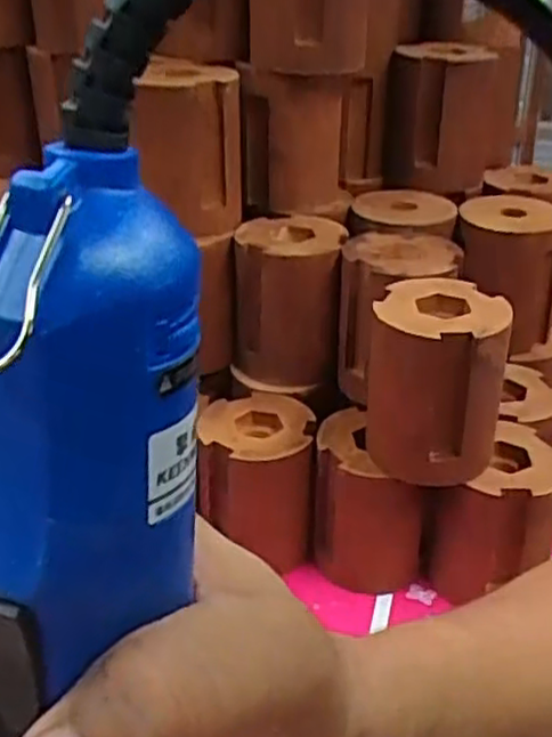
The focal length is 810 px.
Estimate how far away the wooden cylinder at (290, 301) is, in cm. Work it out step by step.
Opposite edges: (292, 216), (292, 388)
Real size ≈ 12.3 cm
Size in pixels = 388 - 216 = 172 px
Depth = focal length * real size / size in pixels = 810 * 12.3 / 172 = 57.9 cm
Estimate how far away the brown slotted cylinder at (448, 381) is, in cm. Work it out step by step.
Opposite edges: (439, 277), (439, 486)
Real size ≈ 12.5 cm
Size in pixels = 486 - 277 = 209 px
Depth = focal length * real size / size in pixels = 810 * 12.5 / 209 = 48.4 cm
